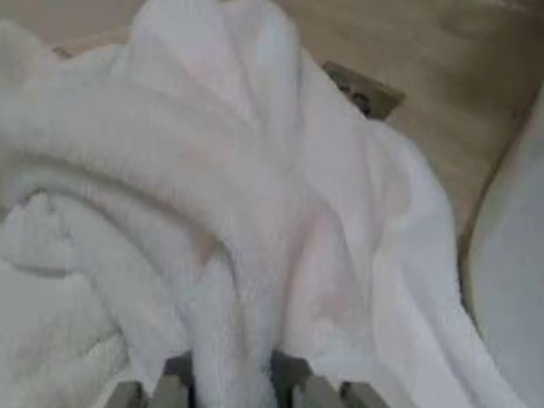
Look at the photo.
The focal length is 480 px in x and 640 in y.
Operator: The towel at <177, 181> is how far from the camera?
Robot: roughly 223 millimetres
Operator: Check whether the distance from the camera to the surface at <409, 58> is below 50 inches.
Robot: yes
